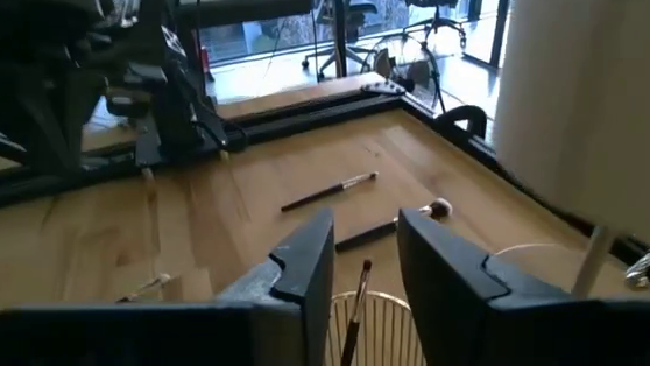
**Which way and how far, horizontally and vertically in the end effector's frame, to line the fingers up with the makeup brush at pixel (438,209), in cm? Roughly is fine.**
You'd move 10 cm right and 15 cm down.

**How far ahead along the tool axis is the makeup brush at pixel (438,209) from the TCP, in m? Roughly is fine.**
I'd say 0.28 m.

